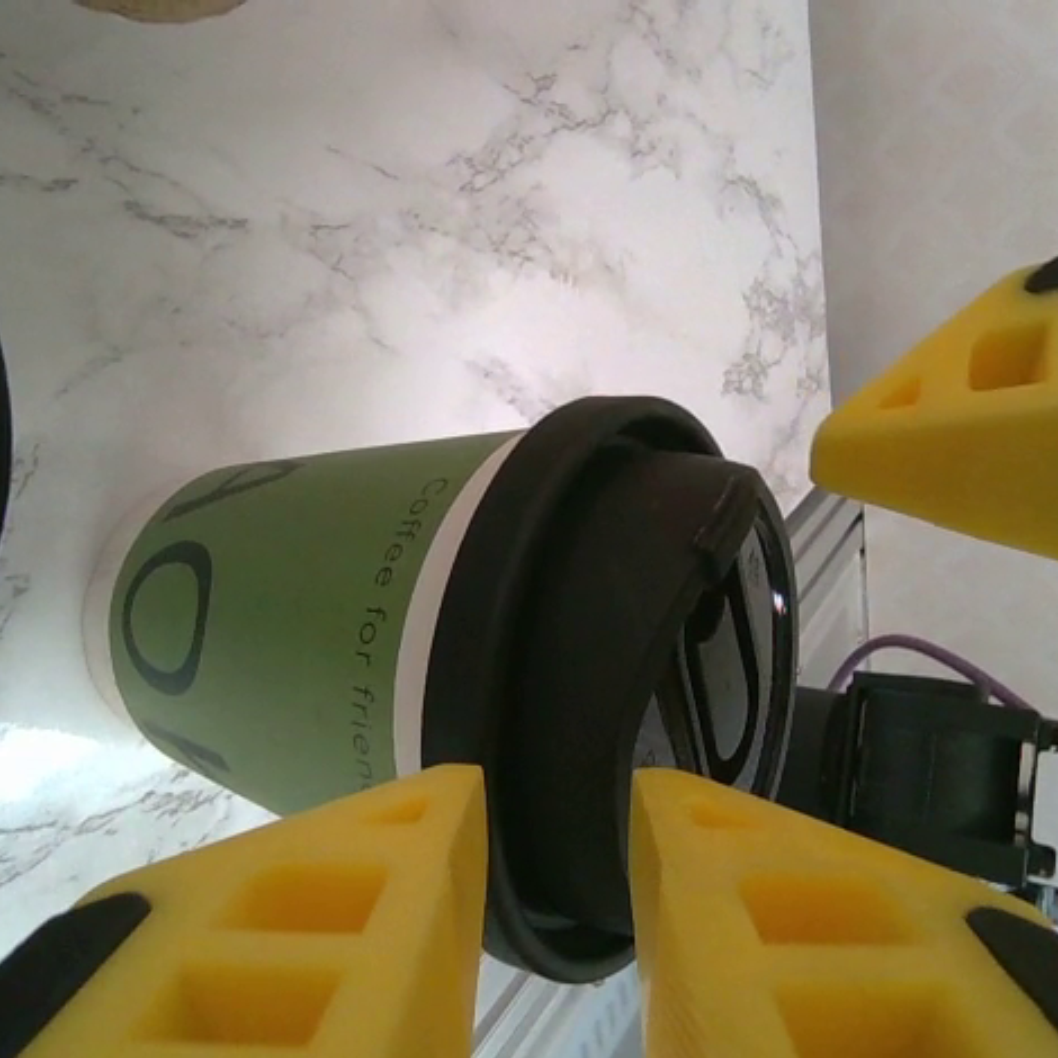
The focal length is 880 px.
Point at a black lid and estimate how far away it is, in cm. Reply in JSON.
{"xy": [617, 606], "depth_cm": 10.5}
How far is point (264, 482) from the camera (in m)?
0.15
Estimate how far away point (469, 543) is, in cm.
11.0
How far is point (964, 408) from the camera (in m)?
0.12
